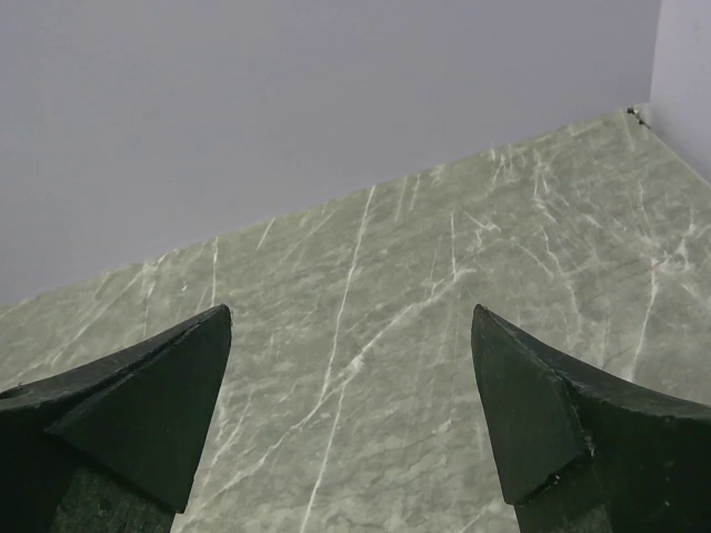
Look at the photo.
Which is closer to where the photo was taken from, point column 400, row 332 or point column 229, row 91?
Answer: Point column 400, row 332 is nearer the lens.
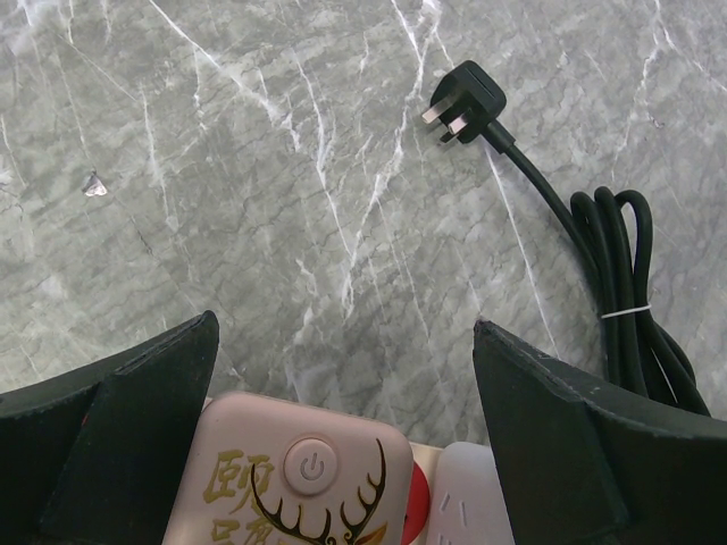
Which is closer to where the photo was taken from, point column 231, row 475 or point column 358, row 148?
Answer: Point column 231, row 475 is nearer the lens.
